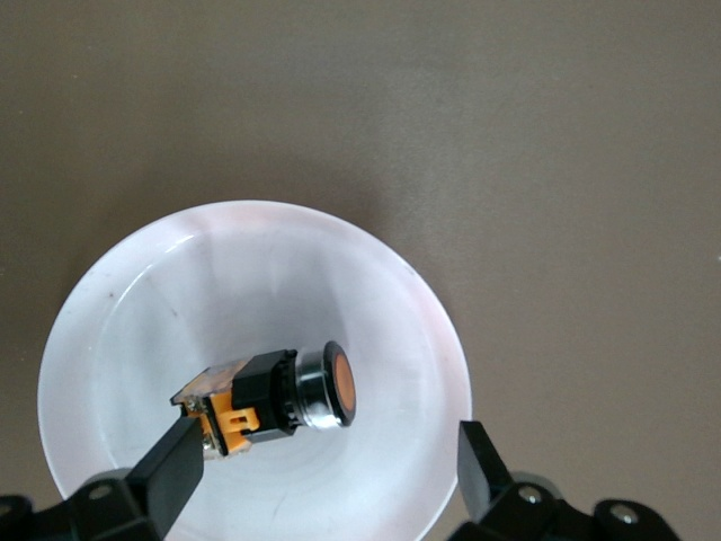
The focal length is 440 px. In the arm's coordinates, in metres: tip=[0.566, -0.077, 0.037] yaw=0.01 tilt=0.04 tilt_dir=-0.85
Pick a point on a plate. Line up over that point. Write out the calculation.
Plate: pixel (219, 282)
Where the gripper would land: (334, 426)
Gap right in the picture ≈ -0.051 m
Gap up in the picture ≈ 0.051 m
Picture right, in the arm's axes = (cos(yaw), sin(yaw)) = (cos(0.01), sin(0.01)) = (1.000, 0.010)
Picture up, in the arm's axes = (-sin(yaw), cos(yaw)) = (-0.010, 1.000)
Move = gap right · picture right + gap up · picture up = -0.051 · (1.000, 0.010) + 0.051 · (-0.010, 1.000) = (-0.052, 0.050) m
New position = tip + move = (0.566, -0.077) + (-0.052, 0.050) = (0.514, -0.027) m
Distance to move = √((-0.052)² + 0.050²) = 0.072 m
Lined up already (within 0.02 m)? 0.072 ≥ 0.02, so no
